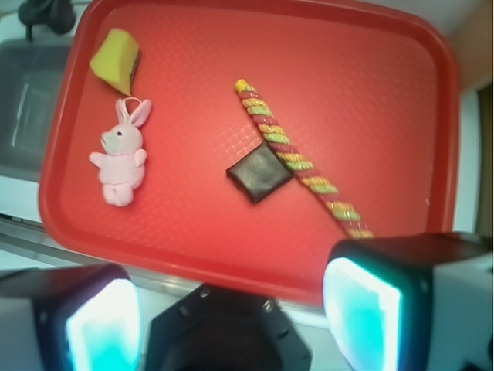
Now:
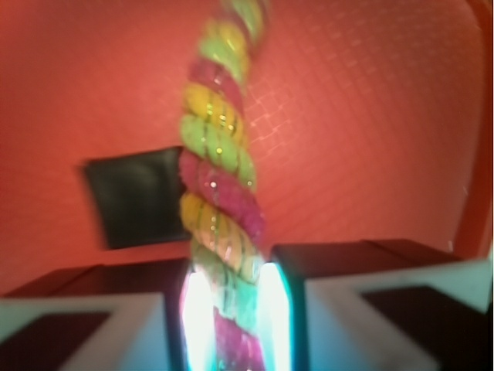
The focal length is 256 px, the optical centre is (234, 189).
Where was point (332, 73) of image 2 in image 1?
[336, 108]
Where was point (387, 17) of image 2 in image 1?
[364, 73]
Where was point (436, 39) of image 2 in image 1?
[396, 79]
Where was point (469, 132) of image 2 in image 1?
[427, 129]
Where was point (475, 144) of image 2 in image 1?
[433, 136]
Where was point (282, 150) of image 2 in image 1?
[313, 151]
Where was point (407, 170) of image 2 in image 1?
[388, 156]
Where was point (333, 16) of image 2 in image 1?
[333, 78]
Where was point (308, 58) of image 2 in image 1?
[321, 102]
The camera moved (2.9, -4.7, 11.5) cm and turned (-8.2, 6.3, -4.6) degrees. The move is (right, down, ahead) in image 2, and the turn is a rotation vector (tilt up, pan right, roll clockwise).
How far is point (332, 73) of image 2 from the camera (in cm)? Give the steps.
Same point in image 1: (336, 108)
Lens distortion: small
With the camera's turn undone = (336, 108) rotated by (8.2, -6.3, 4.6) degrees = (317, 77)
Shift in x = 317 - 332 = -15 px
Pixels from centre = 317 - 234 = 83 px
Depth = (focal length * move right - pixels from centre * move ahead) / shift = (256 * 2.9 - 83 * 11.5) / (-15) = (742.4 - 954.5) / (-15) = -212.1 / (-15) = 14.1 cm
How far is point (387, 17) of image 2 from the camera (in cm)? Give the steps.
Same point in image 1: (364, 73)
Lens distortion: too large to triangulate
Depth by eye: about 13.7 cm
